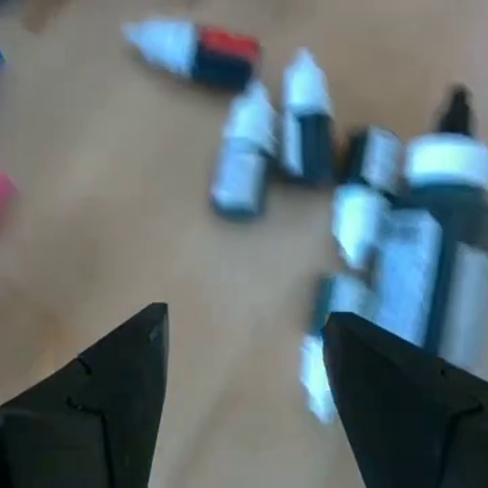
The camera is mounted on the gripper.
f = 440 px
Input: If a zoomed-in crop is centered on the white cap at pixel (452, 157) and I want it on the small white-capped bottle at pixel (237, 191) instead, which way do I slide the crop, left or right? Return JSON.
Output: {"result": "left"}
Input: Horizontally in the camera view, the space between the white cap at pixel (452, 157) and the small white-capped bottle at pixel (237, 191) lies on which side of the white cap at pixel (452, 157), right or left? Return JSON.
Output: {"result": "left"}
